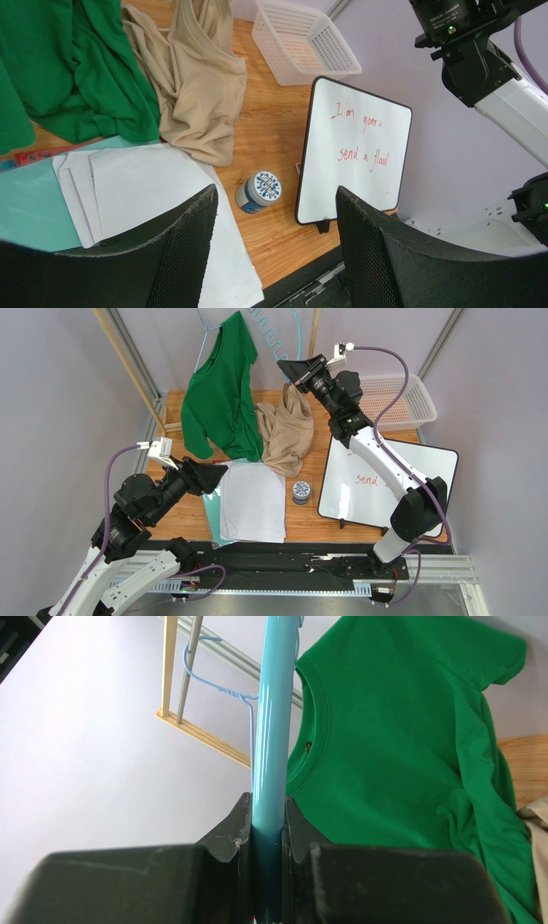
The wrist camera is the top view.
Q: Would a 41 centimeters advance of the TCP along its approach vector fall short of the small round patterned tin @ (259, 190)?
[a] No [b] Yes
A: a
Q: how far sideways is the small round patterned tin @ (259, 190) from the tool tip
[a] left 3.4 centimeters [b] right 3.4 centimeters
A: a
